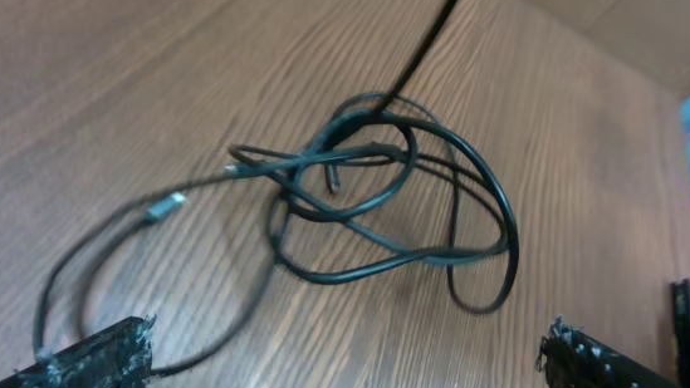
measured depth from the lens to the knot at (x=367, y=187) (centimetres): 36.9
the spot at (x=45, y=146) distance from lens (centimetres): 29.5
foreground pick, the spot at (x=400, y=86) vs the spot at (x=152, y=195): spot at (x=152, y=195)
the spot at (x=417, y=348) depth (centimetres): 31.1
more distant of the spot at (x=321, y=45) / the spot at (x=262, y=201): spot at (x=321, y=45)
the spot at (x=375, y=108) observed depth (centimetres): 41.3
